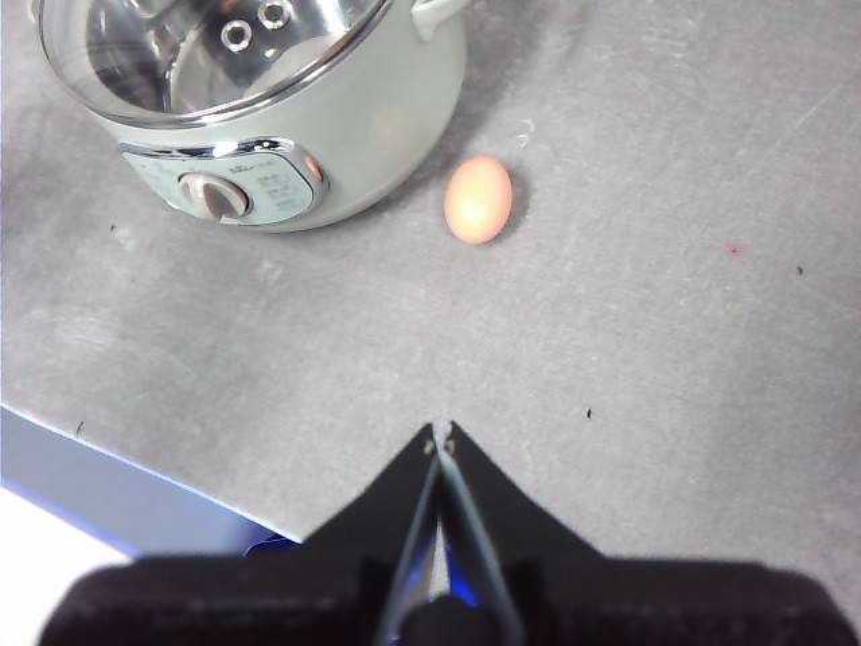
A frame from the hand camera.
Prompt: Where does the egg sit relative to the end effector, in its frame, along all three axes?
Response: 2.5 centimeters to the right; 0.9 centimeters up; 26.5 centimeters forward

Prompt: Which ways, and how much each, should the gripper shift so its fingertips land on the lid?
Response: 20.5 centimeters to the left; 8.6 centimeters up; 35.9 centimeters forward

